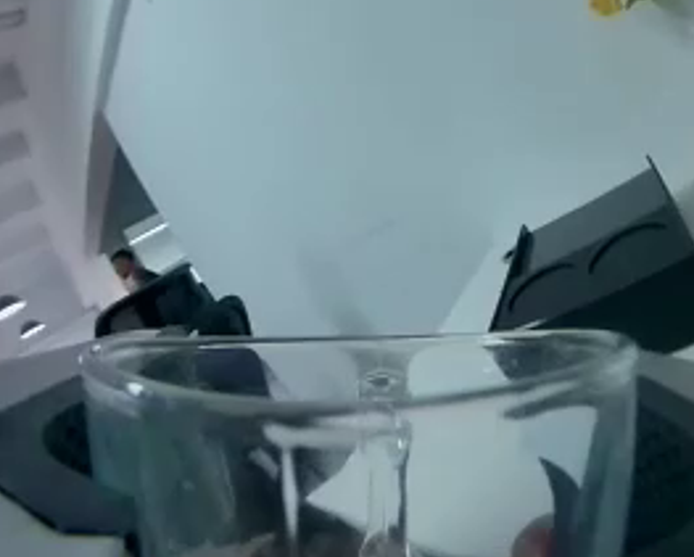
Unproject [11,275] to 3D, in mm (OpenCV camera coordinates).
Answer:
(-4616, 304, 4863)

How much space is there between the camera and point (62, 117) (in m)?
2.26

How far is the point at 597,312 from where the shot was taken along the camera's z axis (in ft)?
1.01

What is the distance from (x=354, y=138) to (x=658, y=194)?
665mm

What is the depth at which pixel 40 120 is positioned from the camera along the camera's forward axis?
9.242 feet

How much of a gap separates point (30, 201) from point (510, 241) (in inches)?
230.06

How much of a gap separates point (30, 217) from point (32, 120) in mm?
2055

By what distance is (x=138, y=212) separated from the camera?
367.4 cm

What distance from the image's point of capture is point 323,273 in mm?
1297

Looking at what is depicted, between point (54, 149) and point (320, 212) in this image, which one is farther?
point (54, 149)

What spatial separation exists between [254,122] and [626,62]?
950 mm

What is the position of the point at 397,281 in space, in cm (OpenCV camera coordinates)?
(13.3, 0.9, 109.6)

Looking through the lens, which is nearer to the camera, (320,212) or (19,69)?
(320,212)

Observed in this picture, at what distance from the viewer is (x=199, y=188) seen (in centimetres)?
153.2

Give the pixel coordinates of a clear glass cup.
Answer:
(362, 547)

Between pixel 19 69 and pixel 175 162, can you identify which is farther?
pixel 19 69

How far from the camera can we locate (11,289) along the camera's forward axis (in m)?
4.96

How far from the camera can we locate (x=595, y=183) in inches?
24.21
